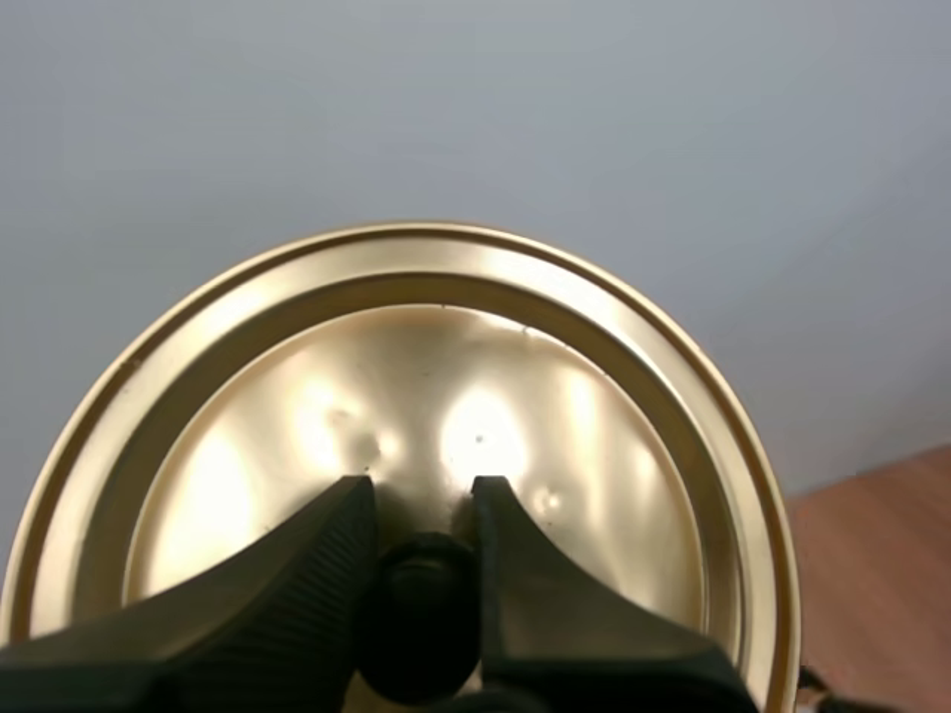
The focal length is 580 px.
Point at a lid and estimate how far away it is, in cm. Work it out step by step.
Location: (427, 357)
Edges: (73, 417), (774, 482)
Size in pixels = √((774 − 73)² + (482 − 417)²) = 704 px
Physical size ≈ 15.7 cm
Depth = focal length × physical size ÷ size in pixels = 580 × 15.7 ÷ 704 = 12.9 cm
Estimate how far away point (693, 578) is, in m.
0.137
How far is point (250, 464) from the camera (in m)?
0.136
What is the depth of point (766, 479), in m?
0.132
